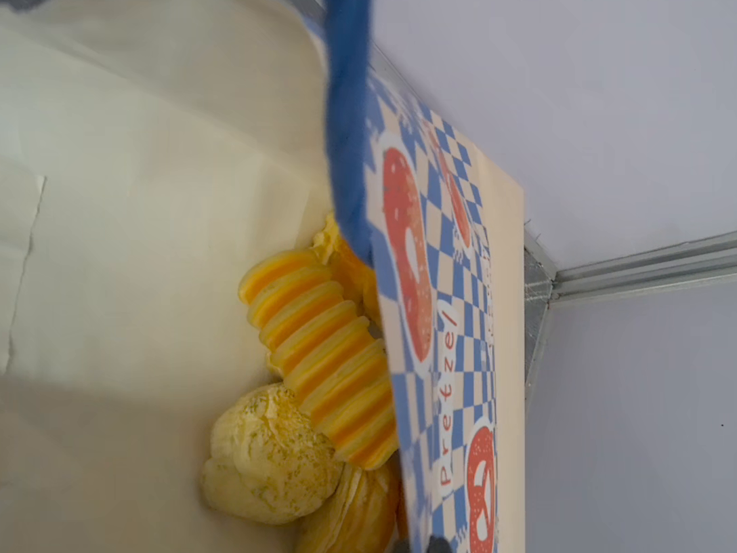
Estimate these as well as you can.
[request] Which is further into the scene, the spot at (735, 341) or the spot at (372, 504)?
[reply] the spot at (735, 341)
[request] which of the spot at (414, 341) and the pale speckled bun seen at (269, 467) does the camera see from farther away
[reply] the pale speckled bun seen at (269, 467)
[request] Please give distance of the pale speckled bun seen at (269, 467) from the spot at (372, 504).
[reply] about 2.6 inches
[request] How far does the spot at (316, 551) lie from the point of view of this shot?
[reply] about 11.0 inches
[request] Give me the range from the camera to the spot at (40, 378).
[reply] about 10.3 inches
